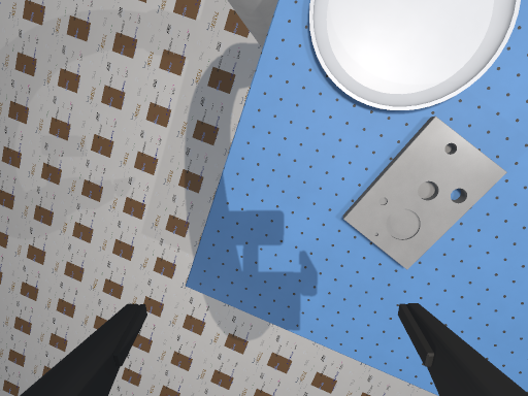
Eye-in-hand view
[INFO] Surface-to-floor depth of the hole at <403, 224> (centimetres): 0.3 cm
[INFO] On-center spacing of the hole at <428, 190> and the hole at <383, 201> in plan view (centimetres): 5.3 cm
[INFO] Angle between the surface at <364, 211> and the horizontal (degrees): 0°
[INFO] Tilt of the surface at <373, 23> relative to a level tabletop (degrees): 0°
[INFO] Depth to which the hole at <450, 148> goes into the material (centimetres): 1.6 cm
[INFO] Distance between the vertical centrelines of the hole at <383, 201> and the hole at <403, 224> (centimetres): 3.8 cm
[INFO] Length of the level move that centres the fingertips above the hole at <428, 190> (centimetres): 14.2 cm
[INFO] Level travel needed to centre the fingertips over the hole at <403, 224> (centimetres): 12.8 cm
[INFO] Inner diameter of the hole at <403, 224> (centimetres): 4.0 cm
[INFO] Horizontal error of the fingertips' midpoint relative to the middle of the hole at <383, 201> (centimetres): 9.4 cm
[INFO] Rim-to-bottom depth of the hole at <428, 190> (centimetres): 1.3 cm
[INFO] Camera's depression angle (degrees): 75°
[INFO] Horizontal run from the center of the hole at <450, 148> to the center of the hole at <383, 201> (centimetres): 9.6 cm
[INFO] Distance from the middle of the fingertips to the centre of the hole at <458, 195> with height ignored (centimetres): 17.6 cm
